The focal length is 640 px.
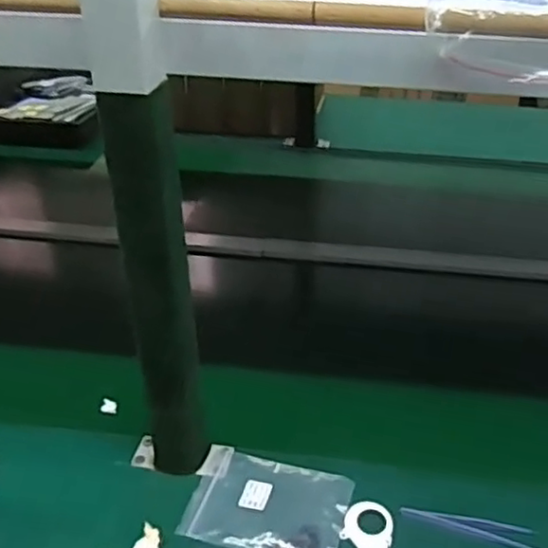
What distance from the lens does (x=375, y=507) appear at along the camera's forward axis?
624 millimetres

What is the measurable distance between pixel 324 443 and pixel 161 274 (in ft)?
2.67

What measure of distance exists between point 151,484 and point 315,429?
624 mm

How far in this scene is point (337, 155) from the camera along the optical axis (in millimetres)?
1456

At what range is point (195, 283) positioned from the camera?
1385 mm

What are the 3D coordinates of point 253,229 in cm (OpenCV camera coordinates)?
(-5.0, -11.3, 163.6)

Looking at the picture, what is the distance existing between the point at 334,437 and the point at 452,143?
769 millimetres

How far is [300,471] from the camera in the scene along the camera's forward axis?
668mm

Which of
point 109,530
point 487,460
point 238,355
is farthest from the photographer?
point 238,355

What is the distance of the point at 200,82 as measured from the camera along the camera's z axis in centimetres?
146.9

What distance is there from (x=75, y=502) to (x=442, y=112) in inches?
48.77

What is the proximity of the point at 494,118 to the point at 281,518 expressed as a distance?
1193mm

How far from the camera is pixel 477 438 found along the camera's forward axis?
130.2cm

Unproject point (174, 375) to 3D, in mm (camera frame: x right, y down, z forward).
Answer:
(-92, 95, 612)

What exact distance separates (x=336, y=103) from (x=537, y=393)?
2.837 ft

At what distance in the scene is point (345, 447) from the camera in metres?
1.28

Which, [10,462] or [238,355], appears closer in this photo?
[10,462]

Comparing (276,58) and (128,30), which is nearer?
(128,30)

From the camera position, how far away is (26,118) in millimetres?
1545

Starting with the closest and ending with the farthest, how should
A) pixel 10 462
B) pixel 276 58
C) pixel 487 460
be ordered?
pixel 276 58 → pixel 10 462 → pixel 487 460

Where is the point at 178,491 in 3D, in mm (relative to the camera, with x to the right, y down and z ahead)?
(-94, 217, 656)

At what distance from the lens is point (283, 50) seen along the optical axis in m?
0.48
